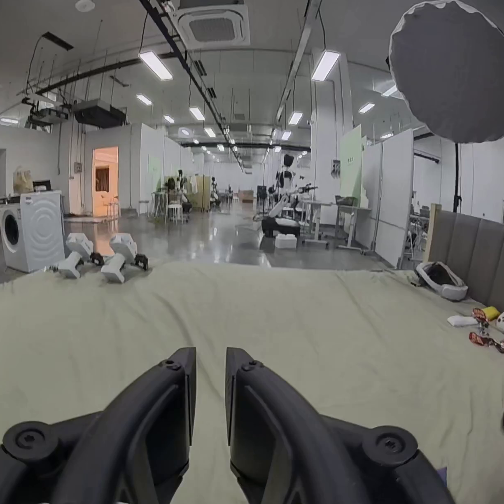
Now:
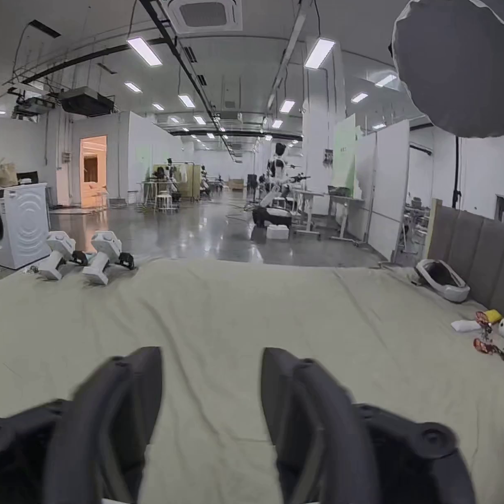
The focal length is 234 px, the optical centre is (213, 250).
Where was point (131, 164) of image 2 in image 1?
[142, 175]
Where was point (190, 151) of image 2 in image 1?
[201, 163]
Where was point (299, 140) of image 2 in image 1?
[307, 151]
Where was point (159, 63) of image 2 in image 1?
[170, 77]
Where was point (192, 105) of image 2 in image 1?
[203, 117]
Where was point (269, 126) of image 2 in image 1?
[278, 138]
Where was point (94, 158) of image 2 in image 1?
[105, 169]
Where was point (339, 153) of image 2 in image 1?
[346, 164]
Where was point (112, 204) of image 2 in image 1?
[123, 214]
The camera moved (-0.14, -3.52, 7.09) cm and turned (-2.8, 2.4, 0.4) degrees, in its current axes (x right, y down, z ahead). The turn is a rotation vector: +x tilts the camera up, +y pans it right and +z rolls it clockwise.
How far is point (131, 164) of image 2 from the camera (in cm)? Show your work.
In image 1: (142, 175)
Lens distortion: too large to triangulate
Depth ≈ 657.1 cm
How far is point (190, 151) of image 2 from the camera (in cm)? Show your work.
In image 1: (201, 163)
Lens distortion: too large to triangulate
Depth ≈ 718.0 cm
